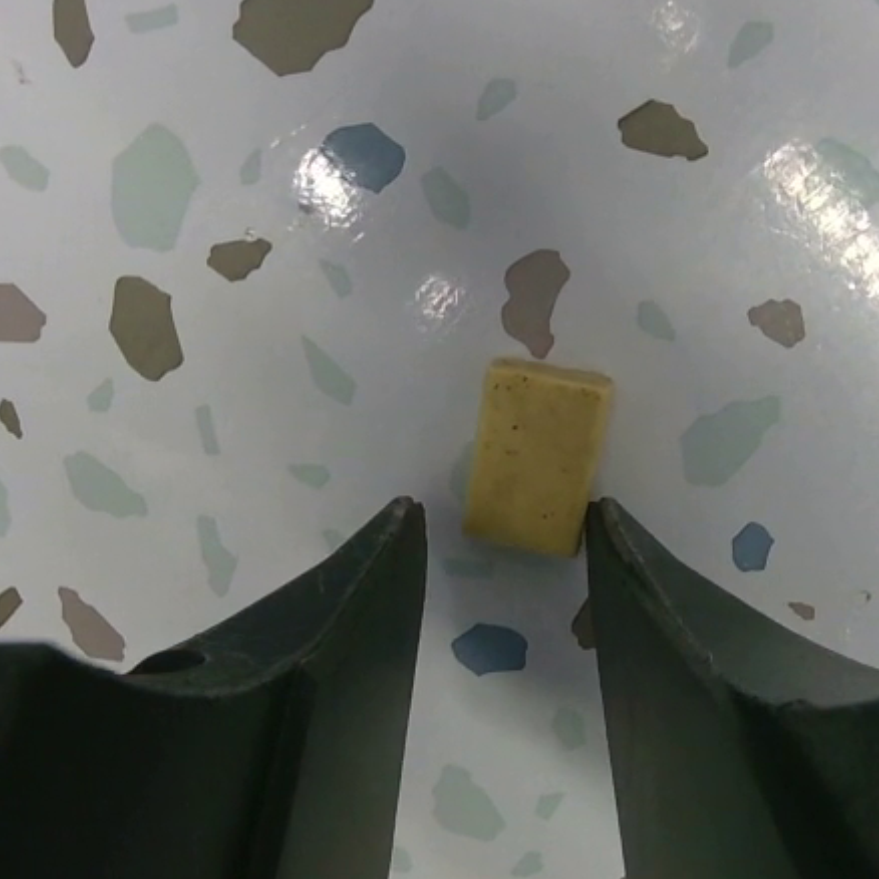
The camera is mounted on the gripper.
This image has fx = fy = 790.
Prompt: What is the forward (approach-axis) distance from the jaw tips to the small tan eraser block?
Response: 8 millimeters

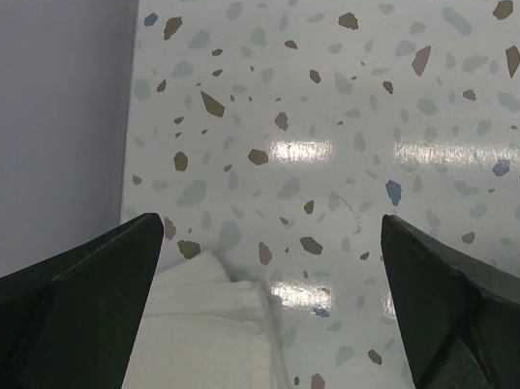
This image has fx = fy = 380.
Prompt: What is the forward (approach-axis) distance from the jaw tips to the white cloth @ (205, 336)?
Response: 18 millimeters

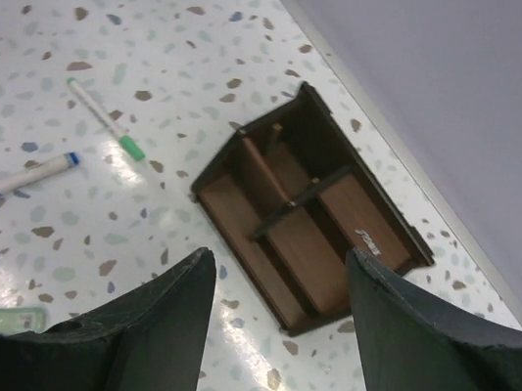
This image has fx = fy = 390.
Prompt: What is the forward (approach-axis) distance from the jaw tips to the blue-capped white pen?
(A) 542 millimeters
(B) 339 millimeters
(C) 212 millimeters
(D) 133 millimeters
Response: (C) 212 millimeters

